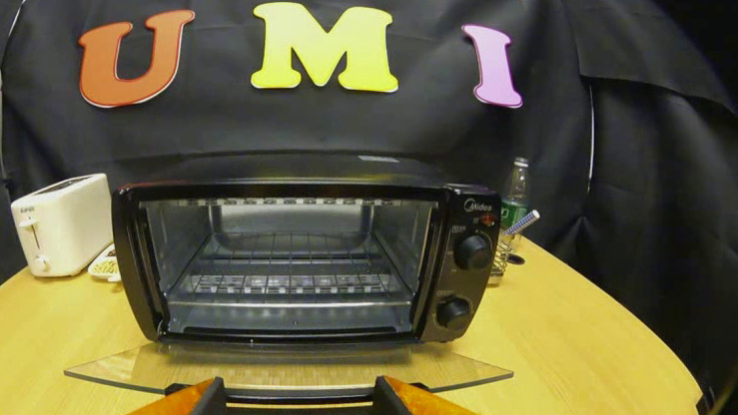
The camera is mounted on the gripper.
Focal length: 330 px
[request] How far from the camera would you say the spot at 417,210 is (centimetres)? Number only.
[reply] 29.4
[request] How far is the spot at 33,293 from where the picture was taken (centimetres)? Number only.
[reply] 25.6
[request] Checking: how far is the spot at 239,253 from my camera right now (centimetres)? Number only.
[reply] 38.2
[request] Check which of the spot at 430,375 and the spot at 348,214 is farther from the camera.
[reply] spot at 348,214
